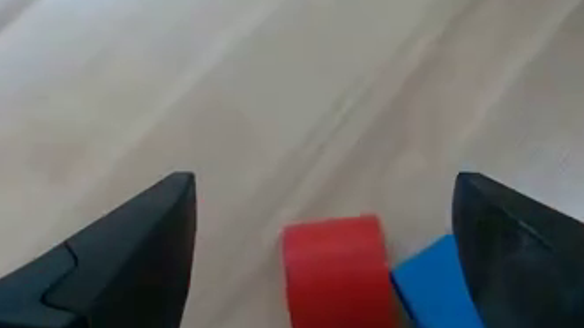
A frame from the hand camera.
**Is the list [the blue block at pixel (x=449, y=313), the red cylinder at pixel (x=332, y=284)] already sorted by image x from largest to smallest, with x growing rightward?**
yes

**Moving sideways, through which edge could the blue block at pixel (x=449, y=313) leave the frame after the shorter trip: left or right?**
right

